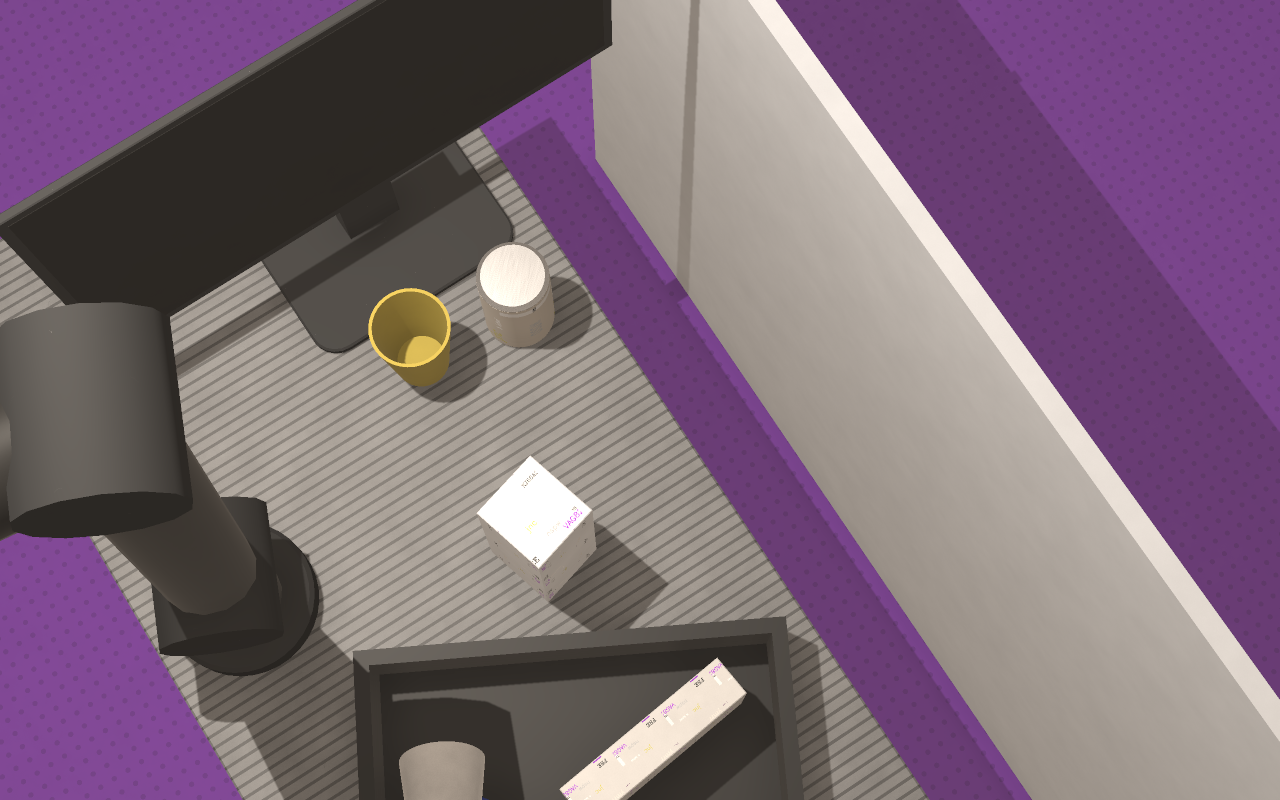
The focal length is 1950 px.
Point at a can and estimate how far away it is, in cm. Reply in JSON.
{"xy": [516, 294], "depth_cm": 173.3}
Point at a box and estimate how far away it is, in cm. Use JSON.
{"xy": [538, 528], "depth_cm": 161.6}
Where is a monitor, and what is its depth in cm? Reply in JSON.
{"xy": [313, 166], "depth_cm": 164.6}
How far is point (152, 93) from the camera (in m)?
2.701
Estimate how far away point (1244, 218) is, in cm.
266.1
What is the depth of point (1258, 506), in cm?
256.1
